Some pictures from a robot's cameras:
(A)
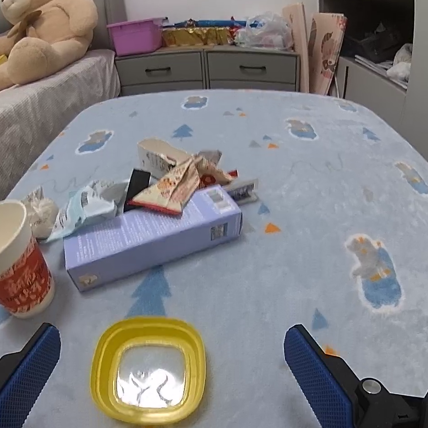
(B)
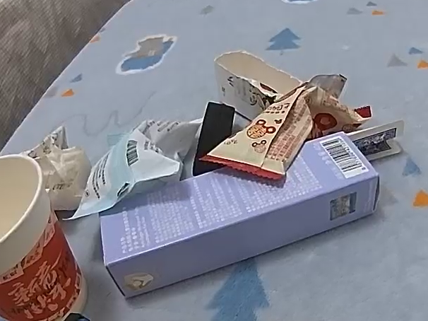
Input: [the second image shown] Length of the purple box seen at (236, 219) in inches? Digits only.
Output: 5.9
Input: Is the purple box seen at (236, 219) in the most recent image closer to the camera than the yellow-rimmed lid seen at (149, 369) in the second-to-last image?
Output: No
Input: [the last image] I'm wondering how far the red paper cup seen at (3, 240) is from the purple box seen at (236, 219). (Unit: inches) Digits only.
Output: 4.3
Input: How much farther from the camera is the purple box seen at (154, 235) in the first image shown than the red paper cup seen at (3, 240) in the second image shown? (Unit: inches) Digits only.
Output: 2.5
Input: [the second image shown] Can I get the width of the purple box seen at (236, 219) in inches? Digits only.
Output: 2.0
